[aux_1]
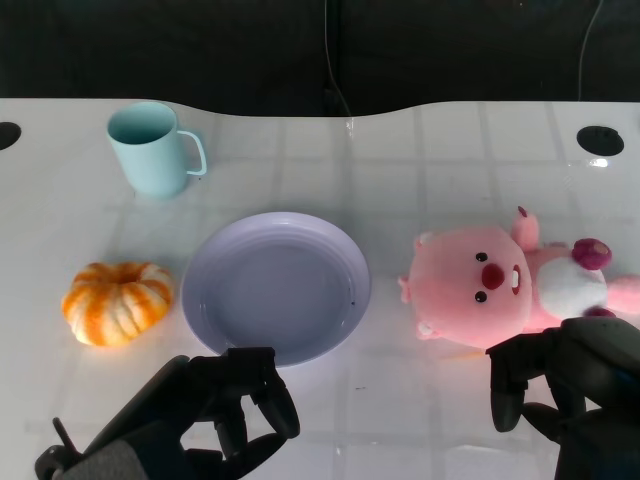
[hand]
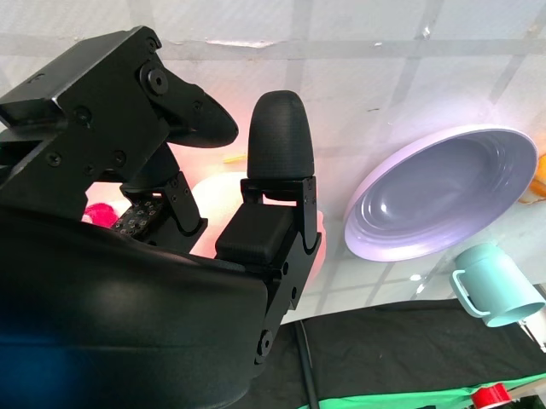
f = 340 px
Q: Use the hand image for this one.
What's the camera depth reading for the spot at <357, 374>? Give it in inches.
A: 32.9 in
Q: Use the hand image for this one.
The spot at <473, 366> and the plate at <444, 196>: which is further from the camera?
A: the spot at <473, 366>
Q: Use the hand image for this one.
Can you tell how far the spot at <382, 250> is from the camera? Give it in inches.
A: 15.9 in
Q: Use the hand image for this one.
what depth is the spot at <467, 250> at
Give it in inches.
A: 19.2 in
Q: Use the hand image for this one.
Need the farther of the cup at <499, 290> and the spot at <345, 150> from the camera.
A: the cup at <499, 290>
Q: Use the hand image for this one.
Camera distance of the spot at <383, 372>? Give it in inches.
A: 33.3 in
